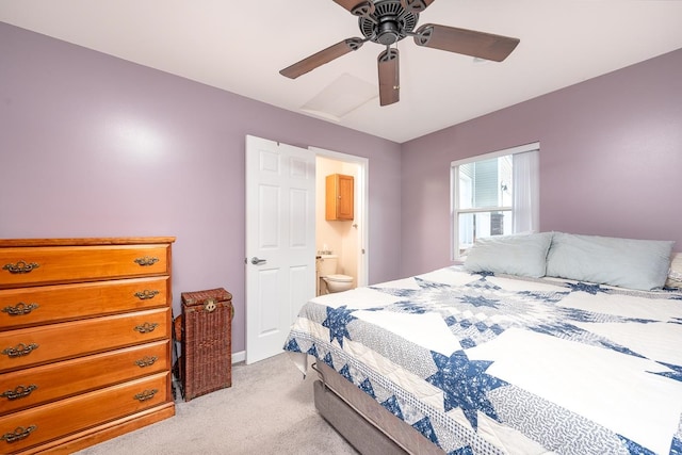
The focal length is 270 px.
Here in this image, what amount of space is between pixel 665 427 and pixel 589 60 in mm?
2631

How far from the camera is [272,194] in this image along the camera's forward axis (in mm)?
2719

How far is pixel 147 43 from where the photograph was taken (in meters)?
1.91

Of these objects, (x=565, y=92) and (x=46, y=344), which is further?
(x=565, y=92)

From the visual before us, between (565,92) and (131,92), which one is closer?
(131,92)

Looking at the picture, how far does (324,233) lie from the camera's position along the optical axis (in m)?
4.84

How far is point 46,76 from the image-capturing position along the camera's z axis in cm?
183

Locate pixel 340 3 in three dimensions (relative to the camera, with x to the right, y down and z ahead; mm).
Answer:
(-2, -933, 1123)

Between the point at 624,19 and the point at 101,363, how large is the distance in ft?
12.6

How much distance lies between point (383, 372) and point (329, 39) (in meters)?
2.08

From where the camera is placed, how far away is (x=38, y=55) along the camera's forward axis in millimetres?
1813

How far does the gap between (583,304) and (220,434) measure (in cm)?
223

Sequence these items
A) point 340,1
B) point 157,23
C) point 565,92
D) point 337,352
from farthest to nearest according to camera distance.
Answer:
point 565,92 > point 157,23 > point 337,352 > point 340,1

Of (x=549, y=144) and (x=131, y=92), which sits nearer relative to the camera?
(x=131, y=92)

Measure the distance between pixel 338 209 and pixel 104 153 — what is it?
10.0 feet

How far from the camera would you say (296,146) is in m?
3.01

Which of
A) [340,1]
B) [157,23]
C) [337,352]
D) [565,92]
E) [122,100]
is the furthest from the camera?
[565,92]

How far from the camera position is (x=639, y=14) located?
65.4 inches

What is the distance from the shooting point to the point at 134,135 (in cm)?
212

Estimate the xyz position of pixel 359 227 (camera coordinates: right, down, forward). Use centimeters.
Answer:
(25, 0, 368)

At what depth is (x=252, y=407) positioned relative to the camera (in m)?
1.89

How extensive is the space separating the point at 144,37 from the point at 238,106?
0.85 m

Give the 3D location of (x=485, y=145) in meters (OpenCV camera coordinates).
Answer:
(1.67, -0.95, 3.11)
